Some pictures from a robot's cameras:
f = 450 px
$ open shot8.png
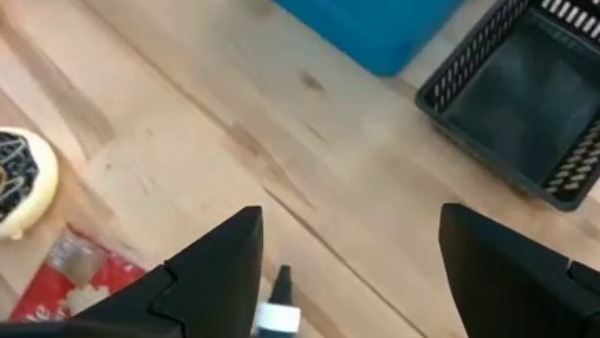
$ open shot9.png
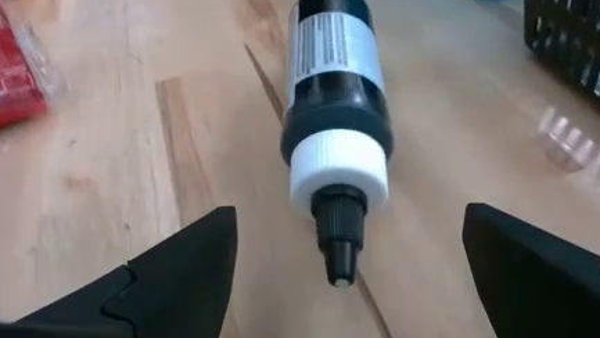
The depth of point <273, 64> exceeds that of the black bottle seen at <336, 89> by 72 millimeters.
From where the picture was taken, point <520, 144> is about 156 millimeters away.
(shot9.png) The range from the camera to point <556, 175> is 145 millimeters.
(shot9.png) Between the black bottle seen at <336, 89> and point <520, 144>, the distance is 74 millimeters.
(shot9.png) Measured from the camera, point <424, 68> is 190 millimeters away.
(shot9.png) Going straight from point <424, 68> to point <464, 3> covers 63 millimeters.
